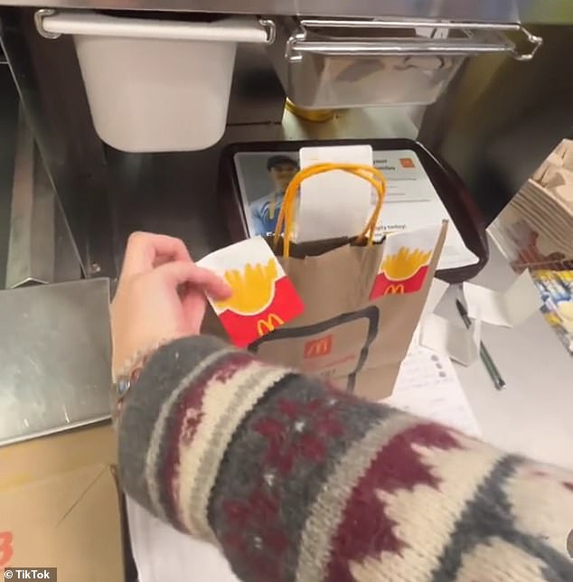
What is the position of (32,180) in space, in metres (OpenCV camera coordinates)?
(-0.30, -0.13, 0.73)

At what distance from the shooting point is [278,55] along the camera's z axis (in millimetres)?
561

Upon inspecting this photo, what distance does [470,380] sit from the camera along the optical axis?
25.9 inches

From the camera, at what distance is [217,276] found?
454mm

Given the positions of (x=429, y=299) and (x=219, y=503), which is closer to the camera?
(x=219, y=503)

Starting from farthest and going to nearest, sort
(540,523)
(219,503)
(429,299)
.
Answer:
(429,299)
(219,503)
(540,523)

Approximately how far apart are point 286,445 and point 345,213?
0.27 m

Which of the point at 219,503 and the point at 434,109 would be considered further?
the point at 434,109

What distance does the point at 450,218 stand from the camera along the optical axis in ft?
2.45

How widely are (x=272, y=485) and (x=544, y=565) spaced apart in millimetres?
112

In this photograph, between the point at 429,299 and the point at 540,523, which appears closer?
the point at 540,523

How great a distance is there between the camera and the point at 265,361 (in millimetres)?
327

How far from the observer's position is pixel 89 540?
0.45 metres

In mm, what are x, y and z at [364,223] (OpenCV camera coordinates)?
(67, -57, 525)

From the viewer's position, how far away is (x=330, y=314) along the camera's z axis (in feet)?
1.64

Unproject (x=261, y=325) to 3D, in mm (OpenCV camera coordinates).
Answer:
(-19, 27, 474)

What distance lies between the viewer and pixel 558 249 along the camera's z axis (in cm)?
83

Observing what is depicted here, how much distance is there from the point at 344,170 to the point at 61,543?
0.35 meters

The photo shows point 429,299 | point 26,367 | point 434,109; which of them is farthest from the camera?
point 434,109

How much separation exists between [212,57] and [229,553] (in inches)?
14.3

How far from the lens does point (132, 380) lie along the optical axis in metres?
0.35

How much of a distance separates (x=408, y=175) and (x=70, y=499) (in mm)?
529

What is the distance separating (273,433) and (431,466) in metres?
0.07
